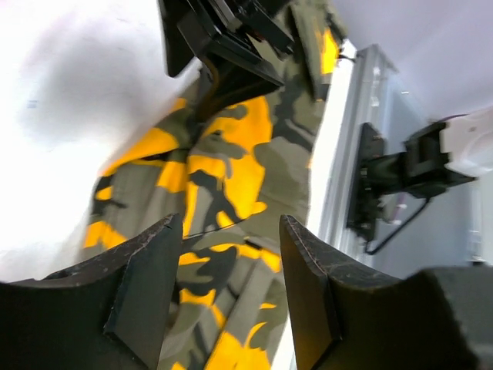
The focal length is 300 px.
claw tip to the fabric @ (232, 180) distance (cm) = 12.9
